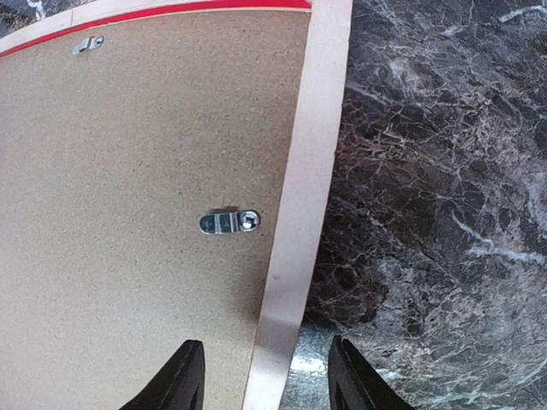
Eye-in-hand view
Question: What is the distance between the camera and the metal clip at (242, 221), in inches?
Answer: 4 in

